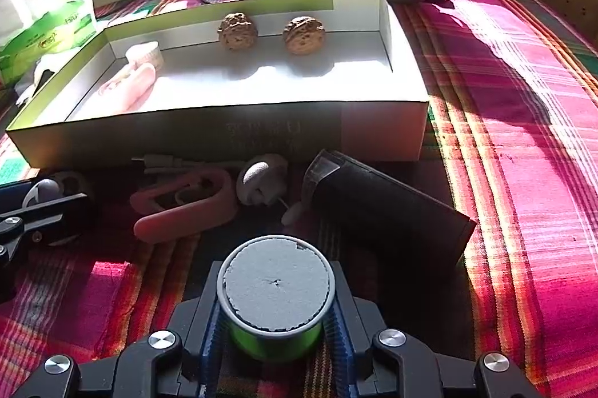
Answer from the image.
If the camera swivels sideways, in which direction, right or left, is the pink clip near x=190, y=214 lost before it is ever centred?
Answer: Right.
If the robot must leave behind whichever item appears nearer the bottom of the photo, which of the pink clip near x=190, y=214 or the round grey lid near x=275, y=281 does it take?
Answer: The pink clip.
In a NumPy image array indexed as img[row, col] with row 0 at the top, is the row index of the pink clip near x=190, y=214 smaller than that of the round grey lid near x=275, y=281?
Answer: Yes.
